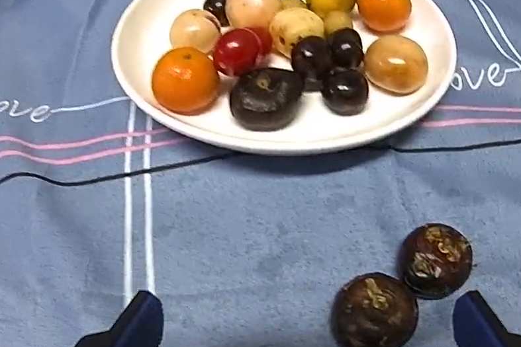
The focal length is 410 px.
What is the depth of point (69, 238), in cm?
21.4
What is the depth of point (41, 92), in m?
0.281
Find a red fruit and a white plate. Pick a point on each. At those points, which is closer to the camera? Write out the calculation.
Red fruit: pixel (238, 51), depth ~ 24.2 cm
White plate: pixel (139, 42), depth ~ 28.4 cm
Compare the depths: 24.2 < 28.4
Answer: red fruit
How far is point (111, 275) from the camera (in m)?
0.207
